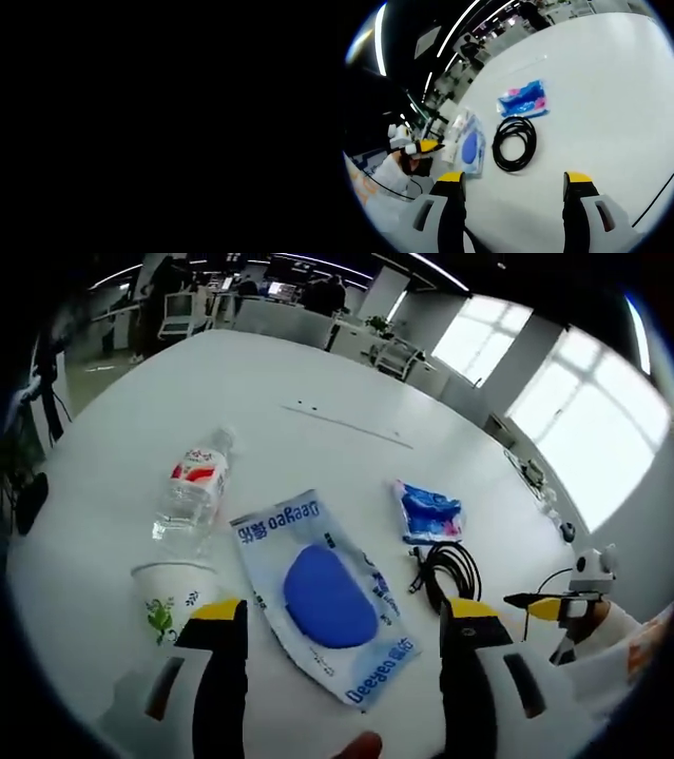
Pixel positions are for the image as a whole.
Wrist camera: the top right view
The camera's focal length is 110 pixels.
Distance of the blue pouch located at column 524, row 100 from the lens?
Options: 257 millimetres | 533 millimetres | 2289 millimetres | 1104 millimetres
257 millimetres
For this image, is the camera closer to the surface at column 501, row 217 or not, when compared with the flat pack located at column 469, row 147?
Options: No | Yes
Yes
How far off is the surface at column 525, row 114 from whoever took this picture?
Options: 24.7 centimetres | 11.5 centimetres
24.7 centimetres
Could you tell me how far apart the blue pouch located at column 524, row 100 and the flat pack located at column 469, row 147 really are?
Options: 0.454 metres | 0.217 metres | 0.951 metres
0.217 metres
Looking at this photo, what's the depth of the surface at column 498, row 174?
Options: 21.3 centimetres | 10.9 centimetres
21.3 centimetres
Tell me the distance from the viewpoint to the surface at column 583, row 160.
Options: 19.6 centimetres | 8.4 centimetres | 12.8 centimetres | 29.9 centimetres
12.8 centimetres
